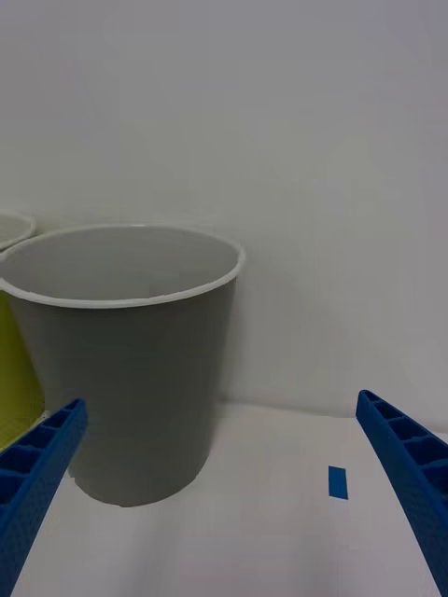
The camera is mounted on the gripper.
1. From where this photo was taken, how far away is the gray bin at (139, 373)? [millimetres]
272
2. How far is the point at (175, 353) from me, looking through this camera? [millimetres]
275
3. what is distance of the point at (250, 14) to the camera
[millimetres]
323
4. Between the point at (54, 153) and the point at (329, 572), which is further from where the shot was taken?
point at (54, 153)
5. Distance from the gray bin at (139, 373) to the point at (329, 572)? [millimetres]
233
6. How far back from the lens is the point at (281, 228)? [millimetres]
390
